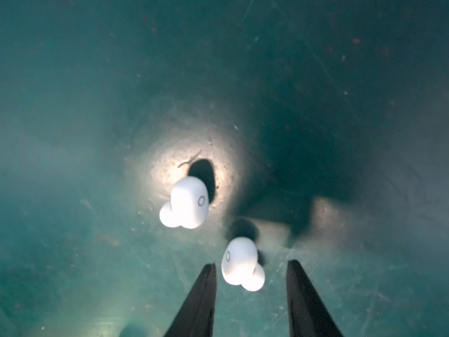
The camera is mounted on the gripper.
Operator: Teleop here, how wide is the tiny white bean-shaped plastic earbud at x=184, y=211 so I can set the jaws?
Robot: 0.6 inches
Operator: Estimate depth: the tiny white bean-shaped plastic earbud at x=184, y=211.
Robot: 3.5 inches
